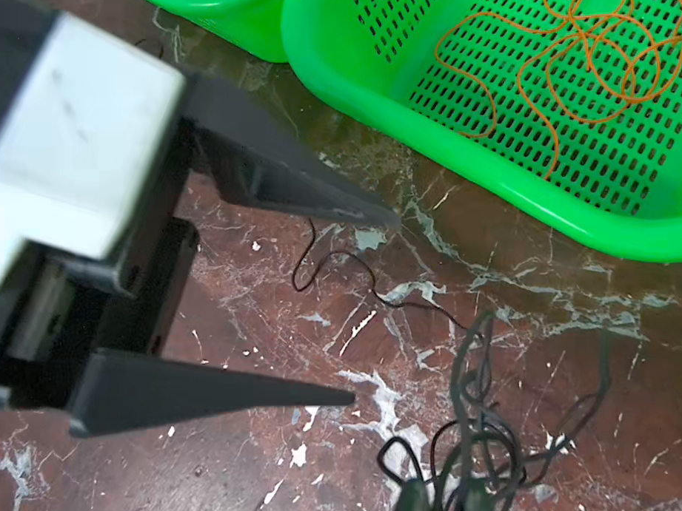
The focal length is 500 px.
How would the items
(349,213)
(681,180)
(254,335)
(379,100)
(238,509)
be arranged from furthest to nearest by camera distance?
(254,335) → (238,509) → (681,180) → (379,100) → (349,213)

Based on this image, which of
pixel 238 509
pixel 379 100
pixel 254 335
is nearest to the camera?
pixel 379 100

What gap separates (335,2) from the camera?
0.285 m

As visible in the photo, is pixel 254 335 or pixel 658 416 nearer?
pixel 658 416

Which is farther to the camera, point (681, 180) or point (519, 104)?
point (519, 104)

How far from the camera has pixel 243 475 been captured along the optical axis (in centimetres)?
30.9

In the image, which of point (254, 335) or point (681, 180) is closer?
point (681, 180)

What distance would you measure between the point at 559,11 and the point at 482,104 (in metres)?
0.089

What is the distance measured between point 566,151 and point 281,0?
0.638 feet

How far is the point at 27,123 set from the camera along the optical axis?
3.55 inches

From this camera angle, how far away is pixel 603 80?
0.961 feet

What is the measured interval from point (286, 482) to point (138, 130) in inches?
9.49

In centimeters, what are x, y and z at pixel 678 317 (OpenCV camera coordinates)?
(18.4, 3.3, 24.7)

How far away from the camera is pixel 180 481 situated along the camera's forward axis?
0.322 meters

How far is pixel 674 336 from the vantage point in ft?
0.806

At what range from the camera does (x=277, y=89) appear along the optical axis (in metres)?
0.388

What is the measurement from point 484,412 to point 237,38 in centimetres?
28.5

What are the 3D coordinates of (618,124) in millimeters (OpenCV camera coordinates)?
(173, -76, 281)

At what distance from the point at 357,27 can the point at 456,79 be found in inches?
2.98

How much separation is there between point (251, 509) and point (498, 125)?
0.257m

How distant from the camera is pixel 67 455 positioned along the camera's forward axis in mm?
353

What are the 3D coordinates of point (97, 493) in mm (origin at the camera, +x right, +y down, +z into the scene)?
(-137, 129, 338)

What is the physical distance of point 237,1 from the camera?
291 mm
